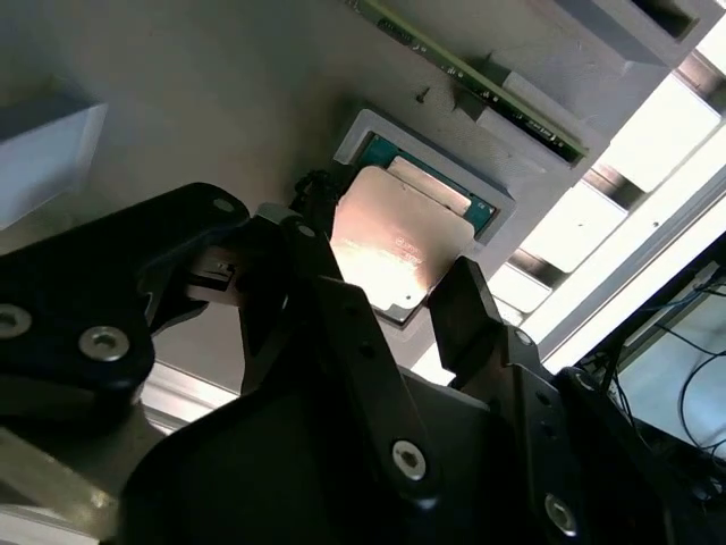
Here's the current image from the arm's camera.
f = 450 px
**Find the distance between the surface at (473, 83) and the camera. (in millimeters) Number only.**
117

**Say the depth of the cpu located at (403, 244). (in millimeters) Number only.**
147

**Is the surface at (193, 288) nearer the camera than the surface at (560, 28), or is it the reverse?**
surface at (193, 288)

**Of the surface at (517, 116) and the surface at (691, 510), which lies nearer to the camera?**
surface at (691, 510)

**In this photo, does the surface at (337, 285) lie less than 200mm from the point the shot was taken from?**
Yes.

